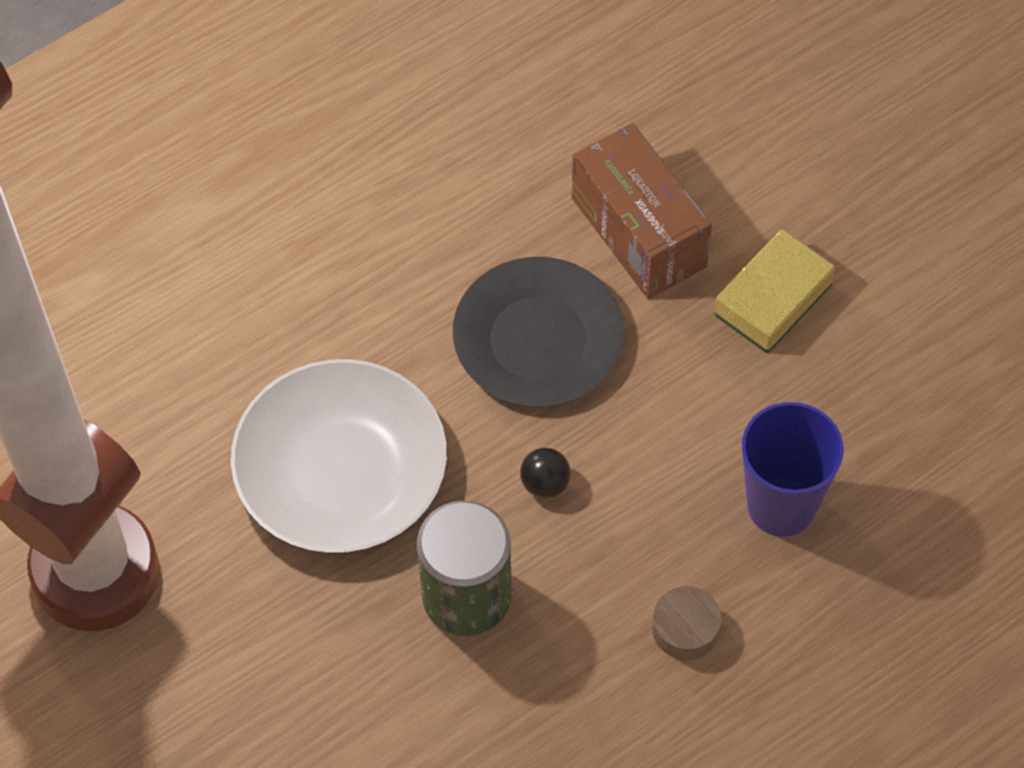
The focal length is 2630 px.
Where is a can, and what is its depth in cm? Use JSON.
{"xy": [465, 567], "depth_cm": 206.5}
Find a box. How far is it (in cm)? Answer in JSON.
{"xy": [640, 210], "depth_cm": 226.1}
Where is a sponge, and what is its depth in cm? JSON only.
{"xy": [774, 291], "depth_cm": 226.9}
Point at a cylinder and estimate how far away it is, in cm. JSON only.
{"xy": [686, 623], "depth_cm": 213.4}
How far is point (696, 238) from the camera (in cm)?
226.0
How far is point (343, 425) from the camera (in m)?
2.24
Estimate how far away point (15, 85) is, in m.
2.42
